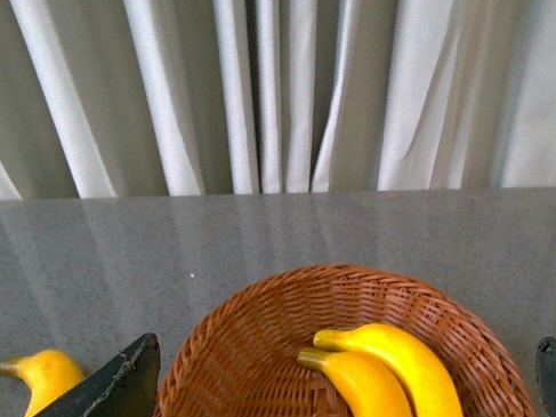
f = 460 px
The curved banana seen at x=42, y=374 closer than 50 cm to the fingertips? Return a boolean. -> True
